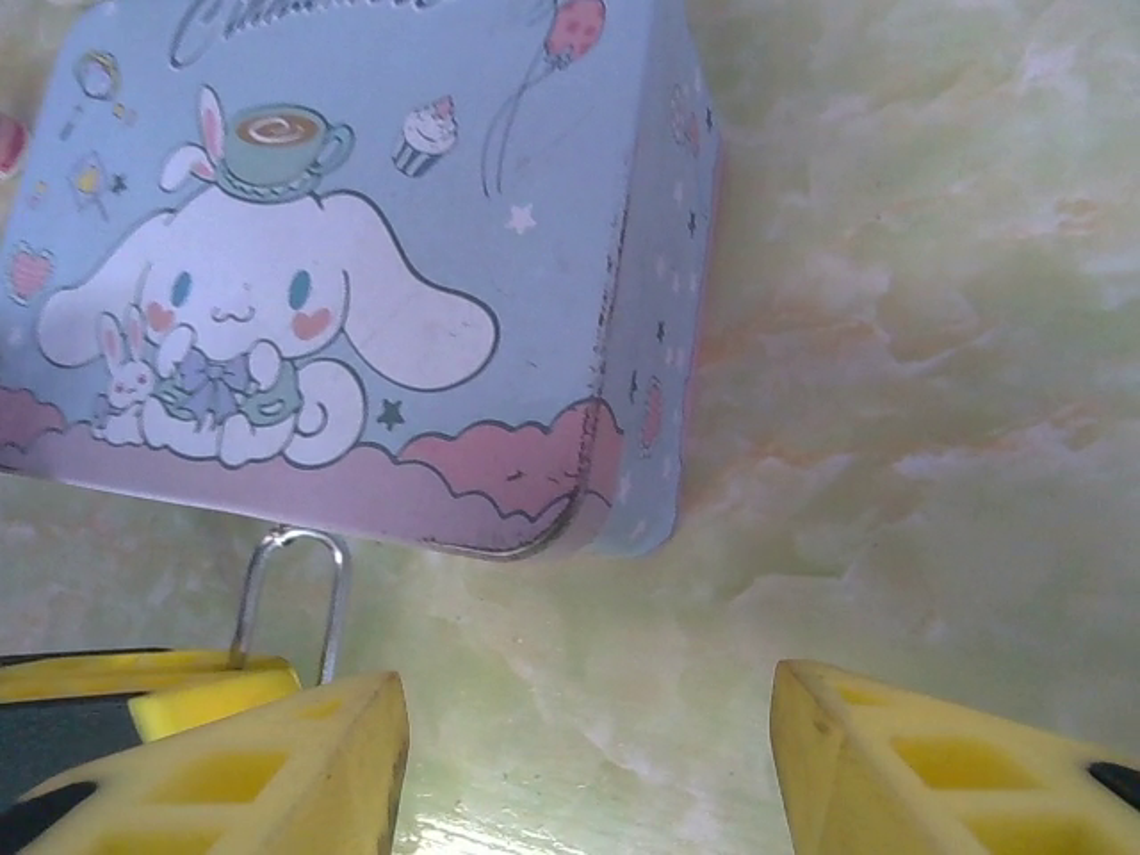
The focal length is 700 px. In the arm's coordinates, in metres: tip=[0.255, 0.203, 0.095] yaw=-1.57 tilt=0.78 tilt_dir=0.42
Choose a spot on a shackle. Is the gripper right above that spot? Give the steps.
Shackle: at (294, 597)
Spot straight below the gripper: (716, 660)
Error right in the picture ≈ -0.130 m
Error up in the picture ≈ 0.018 m
Picture right, in the arm's axes = (cos(yaw), sin(yaw)) = (cos(-1.57), sin(-1.57)) = (0.001, -1.000)
Picture up, in the arm's axes = (-sin(yaw), cos(yaw)) = (1.000, 0.001)
Move = error right × picture right + error up × picture up = -0.130 × (0.001, -1.000) + 0.018 × (1.000, 0.001) = (0.018, 0.130) m
Goal = tip + move = (0.255, 0.203) + (0.018, 0.130) = (0.273, 0.333) m
Length of the move = √(0.018² + 0.130²) = 0.131 m
Lined up (within 0.02 m)? 0.131 ≥ 0.02, so no
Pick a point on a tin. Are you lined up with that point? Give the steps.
Tin: at (357, 268)
Spot straight below the gripper: (716, 660)
Error right in the picture ≈ -0.047 m
Error up in the picture ≈ 0.077 m
Picture right, in the arm's axes = (cos(yaw), sin(yaw)) = (cos(-1.57), sin(-1.57)) = (0.001, -1.000)
Picture up, in the arm's axes = (-sin(yaw), cos(yaw)) = (1.000, 0.001)
Move = error right × picture right + error up × picture up = -0.047 × (0.001, -1.000) + 0.077 × (1.000, 0.001) = (0.077, 0.047) m
Goal = tip + move = (0.255, 0.203) + (0.077, 0.047) = (0.332, 0.250) m
Length of the move = √(0.077² + 0.047²) = 0.090 m
Lined up (within 0.02 m)? 0.090 ≥ 0.02, so no
